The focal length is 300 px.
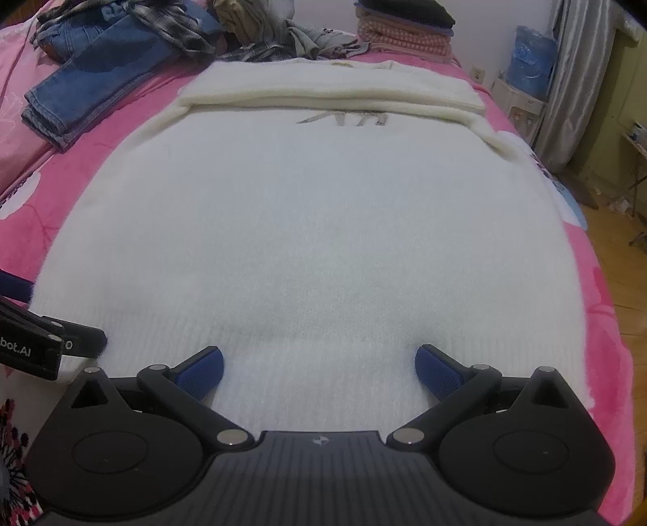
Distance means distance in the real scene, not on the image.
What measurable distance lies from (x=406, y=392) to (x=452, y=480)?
0.310 ft

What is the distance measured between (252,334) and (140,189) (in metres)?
0.18

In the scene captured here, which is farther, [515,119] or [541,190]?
[515,119]

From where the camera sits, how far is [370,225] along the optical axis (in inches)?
7.77

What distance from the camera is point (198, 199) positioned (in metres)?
0.21

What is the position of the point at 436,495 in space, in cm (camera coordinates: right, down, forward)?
(2.0, 3.7, 4.0)

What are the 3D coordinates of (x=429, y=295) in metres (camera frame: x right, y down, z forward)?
(0.062, 0.010, 0.164)

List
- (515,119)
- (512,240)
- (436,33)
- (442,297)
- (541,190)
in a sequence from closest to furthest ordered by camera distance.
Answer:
(442,297) < (512,240) < (541,190) < (436,33) < (515,119)

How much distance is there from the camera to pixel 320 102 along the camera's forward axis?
31.5 centimetres

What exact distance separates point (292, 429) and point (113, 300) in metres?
0.14

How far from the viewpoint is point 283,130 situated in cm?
28.3

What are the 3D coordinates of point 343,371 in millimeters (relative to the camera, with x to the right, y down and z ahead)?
(11, 44, 141)

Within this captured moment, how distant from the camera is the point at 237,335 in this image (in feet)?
0.50

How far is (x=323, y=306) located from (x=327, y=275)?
0.02 meters

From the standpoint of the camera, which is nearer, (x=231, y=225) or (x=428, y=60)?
(x=231, y=225)

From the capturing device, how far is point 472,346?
0.475 feet

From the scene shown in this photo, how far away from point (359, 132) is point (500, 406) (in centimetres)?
27.5

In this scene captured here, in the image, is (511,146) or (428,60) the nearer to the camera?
(511,146)

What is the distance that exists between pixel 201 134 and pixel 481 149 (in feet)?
0.99

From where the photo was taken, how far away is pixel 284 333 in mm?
153

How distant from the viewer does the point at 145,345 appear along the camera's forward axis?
5.75 inches

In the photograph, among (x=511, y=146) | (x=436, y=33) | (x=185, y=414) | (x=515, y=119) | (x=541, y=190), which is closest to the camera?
(x=185, y=414)

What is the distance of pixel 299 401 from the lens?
0.13 metres
